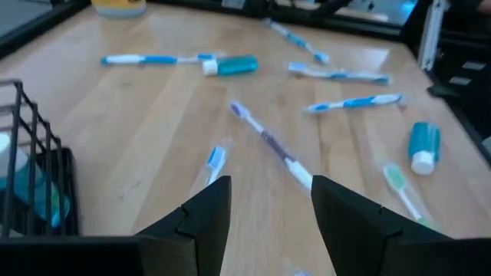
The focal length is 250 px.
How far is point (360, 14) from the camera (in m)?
0.66
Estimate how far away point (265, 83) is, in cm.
40.9
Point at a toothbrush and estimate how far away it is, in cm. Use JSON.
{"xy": [321, 57], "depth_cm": 47.2}
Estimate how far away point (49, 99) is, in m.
0.33
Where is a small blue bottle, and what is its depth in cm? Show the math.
Position in the image: (231, 65)
Edge pixels: (202, 68), (258, 62)
Size in pixels = √((258 − 202)² + (68 − 62)²) = 56 px
Real size ≈ 9.5 cm
Depth = focal length × real size ÷ size in pixels = 250 × 9.5 ÷ 56 = 42.4 cm
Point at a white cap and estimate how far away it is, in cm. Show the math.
Position in the image: (423, 158)
Edge pixels: (423, 151), (423, 175)
Size in pixels = 175 − 151 = 24 px
Real size ≈ 2.9 cm
Depth = focal length × real size ÷ size in pixels = 250 × 2.9 ÷ 24 = 30.2 cm
